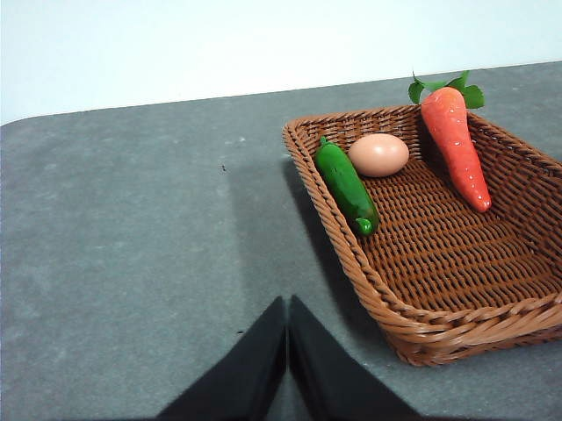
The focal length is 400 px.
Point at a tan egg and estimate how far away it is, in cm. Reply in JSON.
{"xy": [378, 153], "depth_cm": 38.8}
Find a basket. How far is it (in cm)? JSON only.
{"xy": [421, 317], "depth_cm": 18.8}
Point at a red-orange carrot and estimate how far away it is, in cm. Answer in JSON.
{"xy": [456, 145], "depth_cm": 37.5}
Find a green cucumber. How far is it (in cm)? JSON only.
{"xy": [347, 185], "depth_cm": 34.8}
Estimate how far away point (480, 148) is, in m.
0.382
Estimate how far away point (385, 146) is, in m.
0.390
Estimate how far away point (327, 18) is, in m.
0.687
